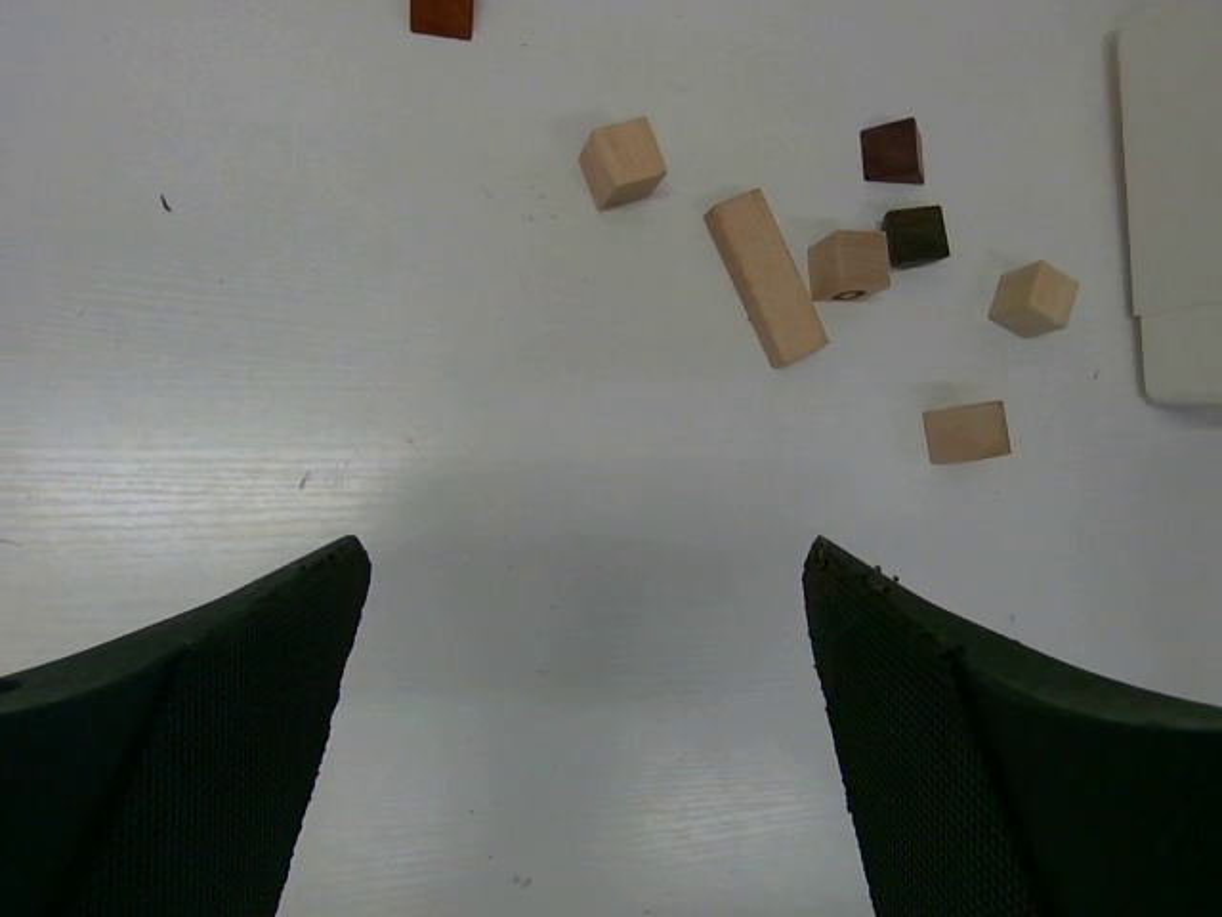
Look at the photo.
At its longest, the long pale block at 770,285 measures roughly 9.0 centimeters.
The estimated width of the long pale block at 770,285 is 3.3 centimeters.
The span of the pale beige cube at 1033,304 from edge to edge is 4.0 centimeters.
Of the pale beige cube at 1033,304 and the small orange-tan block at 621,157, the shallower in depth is the small orange-tan block.
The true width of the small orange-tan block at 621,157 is 3.9 centimeters.
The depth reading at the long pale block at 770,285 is 38.7 centimeters.
